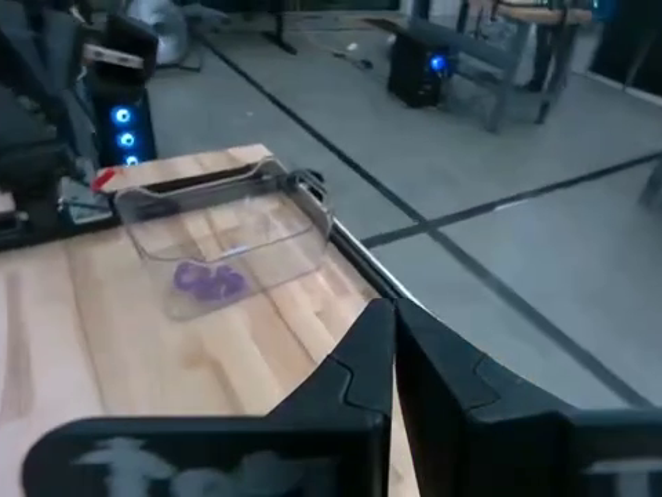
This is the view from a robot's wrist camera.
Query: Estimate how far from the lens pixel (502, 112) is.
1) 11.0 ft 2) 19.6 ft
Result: 1)
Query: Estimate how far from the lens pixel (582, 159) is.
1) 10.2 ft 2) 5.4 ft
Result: 1)
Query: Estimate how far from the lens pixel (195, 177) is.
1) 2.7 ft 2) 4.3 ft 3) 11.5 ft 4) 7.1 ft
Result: 1)
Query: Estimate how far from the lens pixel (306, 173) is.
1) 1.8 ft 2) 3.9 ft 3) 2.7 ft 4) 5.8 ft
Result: 3)
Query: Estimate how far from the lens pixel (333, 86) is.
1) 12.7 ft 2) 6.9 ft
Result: 1)
